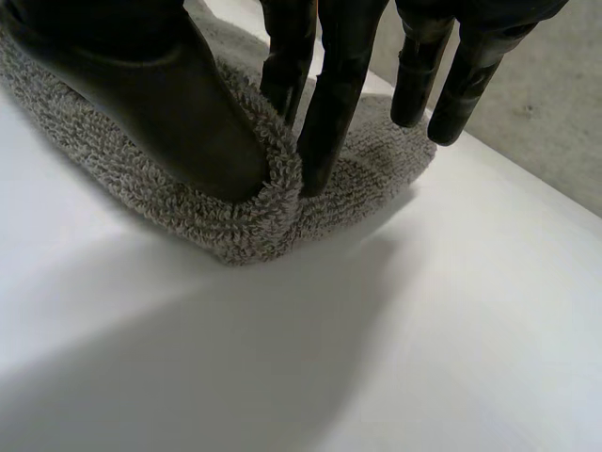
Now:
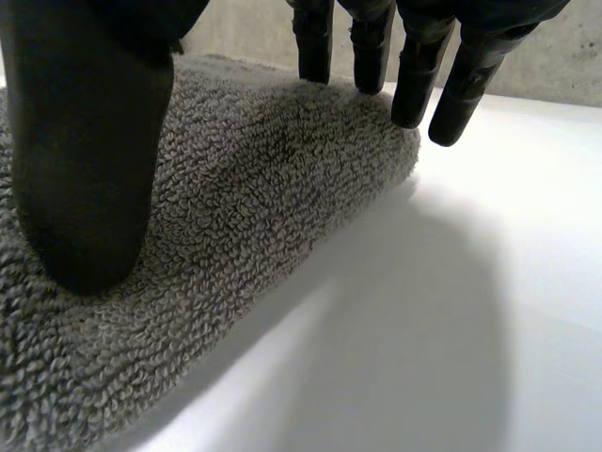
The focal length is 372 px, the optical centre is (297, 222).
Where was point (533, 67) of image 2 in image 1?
[483, 108]
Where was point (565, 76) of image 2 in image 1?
[502, 127]
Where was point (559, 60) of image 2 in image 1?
[503, 111]
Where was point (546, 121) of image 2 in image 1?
[461, 151]
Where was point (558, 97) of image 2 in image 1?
[491, 142]
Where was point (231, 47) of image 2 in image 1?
out of view
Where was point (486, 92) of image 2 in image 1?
hidden
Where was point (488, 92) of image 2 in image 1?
hidden
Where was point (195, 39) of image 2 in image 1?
out of view
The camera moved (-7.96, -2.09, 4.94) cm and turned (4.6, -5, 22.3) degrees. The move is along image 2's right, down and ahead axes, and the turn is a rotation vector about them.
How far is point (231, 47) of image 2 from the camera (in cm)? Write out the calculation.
Match in image 1: out of view, so can't triangulate
Depth ≈ 80.2 cm
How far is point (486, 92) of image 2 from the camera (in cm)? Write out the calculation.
Match in image 1: hidden, so can't triangulate
Depth ≈ 57.9 cm
